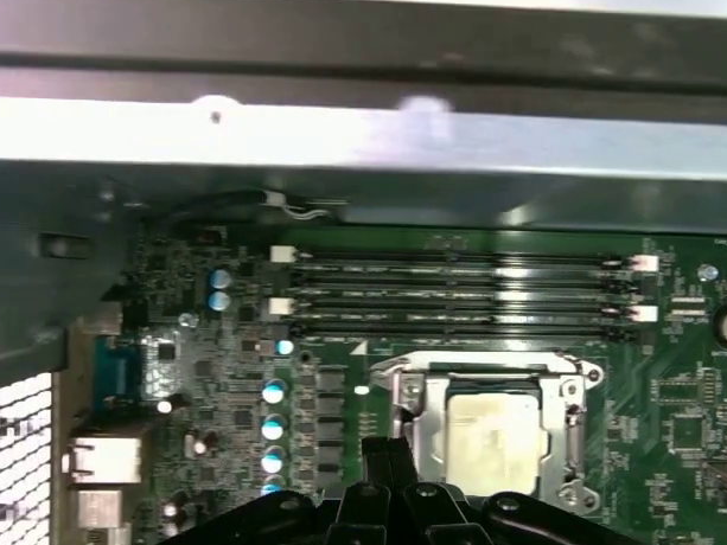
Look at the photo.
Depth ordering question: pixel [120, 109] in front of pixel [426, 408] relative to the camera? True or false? true
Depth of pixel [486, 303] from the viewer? 8.0 in
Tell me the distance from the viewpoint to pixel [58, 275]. 4.6 in
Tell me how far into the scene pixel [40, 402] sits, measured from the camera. 6.0 in
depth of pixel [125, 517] 6.8 in
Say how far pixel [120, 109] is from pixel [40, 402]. 5.6 in
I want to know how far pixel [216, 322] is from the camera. 7.8 in
